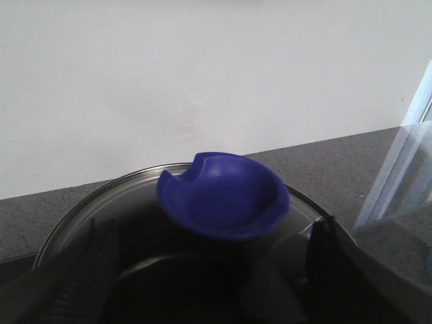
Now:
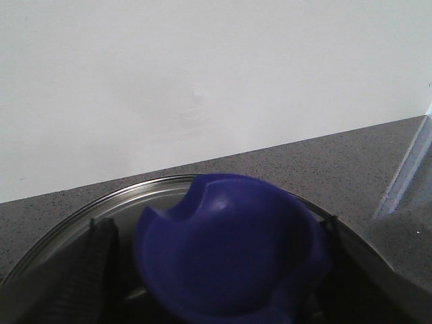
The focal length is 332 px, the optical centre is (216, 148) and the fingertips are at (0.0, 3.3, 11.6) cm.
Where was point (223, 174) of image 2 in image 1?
[217, 152]
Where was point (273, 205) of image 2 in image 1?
[252, 173]
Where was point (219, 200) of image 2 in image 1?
[215, 170]
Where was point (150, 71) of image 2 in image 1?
[150, 83]
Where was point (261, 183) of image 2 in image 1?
[245, 159]
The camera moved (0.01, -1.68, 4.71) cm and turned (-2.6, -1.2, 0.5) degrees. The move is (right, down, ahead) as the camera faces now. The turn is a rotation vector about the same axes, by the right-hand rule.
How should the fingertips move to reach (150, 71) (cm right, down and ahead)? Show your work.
Same point in image 1: (150, 83)
Lens distortion: small
Without the rotation = (150, 83) rotated by (2.6, 1.2, -0.5) degrees = (156, 68)
Shift in x = 156 - 150 = 6 px, too small to triangulate
Estimated depth: about 34.9 cm
Right of the camera = (x - centre x) * depth / focal length = (150 - 216) * 34.9 / 332 = -6.9 cm
Down from the camera = (y - centre y) * depth / focal length = (71 - 148) * 34.9 / 332 = -8.1 cm
From the fingertips = (right, down, depth) - fingertips = (-6.9, -8.1, 34.9) - (0.0, 3.3, 11.6) = (-6.9, -11.4, 23.3) cm
If I closed now, would that point be between the fingertips? no
